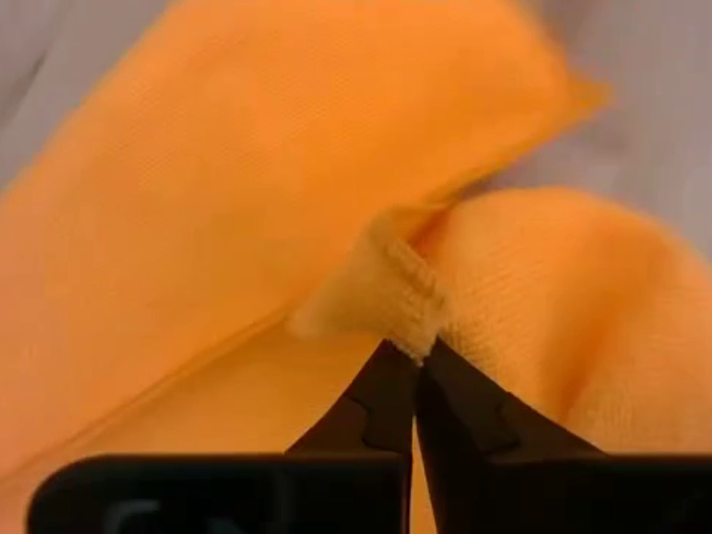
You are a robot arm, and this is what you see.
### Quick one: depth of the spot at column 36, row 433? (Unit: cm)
14.1 centimetres

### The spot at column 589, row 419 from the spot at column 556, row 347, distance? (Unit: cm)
2.3 centimetres

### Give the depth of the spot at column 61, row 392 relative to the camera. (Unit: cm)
14.3 centimetres

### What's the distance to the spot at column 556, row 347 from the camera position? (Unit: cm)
13.4 centimetres

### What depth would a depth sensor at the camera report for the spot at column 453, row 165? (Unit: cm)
16.2 centimetres

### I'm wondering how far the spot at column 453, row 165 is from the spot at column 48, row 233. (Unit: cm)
12.8 centimetres

